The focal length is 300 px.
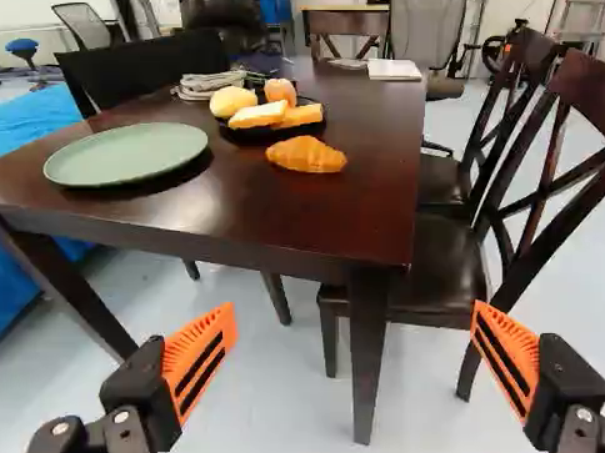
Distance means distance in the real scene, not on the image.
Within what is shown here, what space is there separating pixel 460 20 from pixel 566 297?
171.3 cm

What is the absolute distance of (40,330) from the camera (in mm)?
1215

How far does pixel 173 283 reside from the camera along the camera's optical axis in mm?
1338

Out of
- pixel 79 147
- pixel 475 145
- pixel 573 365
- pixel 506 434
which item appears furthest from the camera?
pixel 475 145

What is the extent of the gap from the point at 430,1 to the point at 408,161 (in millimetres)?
1829

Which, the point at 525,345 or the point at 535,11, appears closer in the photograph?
the point at 525,345

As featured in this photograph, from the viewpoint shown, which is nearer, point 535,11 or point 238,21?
point 238,21

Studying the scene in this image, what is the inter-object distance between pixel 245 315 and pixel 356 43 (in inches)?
51.65

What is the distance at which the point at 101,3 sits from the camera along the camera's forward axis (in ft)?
12.03

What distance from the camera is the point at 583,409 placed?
0.288ft

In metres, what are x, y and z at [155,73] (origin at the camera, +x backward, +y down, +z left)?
(-0.953, -0.438, 0.412)

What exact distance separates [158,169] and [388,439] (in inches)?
33.54

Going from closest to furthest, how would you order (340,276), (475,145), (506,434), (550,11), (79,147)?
(340,276), (79,147), (506,434), (475,145), (550,11)

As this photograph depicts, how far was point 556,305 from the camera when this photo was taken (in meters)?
1.01

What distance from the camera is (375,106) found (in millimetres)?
761

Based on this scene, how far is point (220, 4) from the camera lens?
268.0 centimetres

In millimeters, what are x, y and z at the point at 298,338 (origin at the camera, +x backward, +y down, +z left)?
(-1048, 401, 13)

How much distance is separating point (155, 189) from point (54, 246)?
0.30 metres

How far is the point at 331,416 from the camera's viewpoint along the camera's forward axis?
826 mm

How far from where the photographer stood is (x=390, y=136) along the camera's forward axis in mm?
598

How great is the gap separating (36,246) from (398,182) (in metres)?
0.65

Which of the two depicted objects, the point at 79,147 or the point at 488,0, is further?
the point at 488,0

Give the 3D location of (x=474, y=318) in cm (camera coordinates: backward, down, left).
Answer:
(-15.7, 5.4, -10.0)
